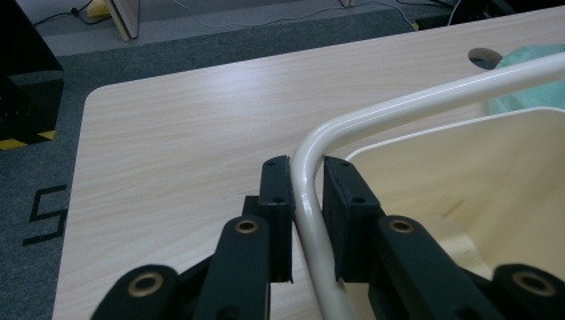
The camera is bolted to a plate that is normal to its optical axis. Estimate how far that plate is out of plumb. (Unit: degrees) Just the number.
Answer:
57
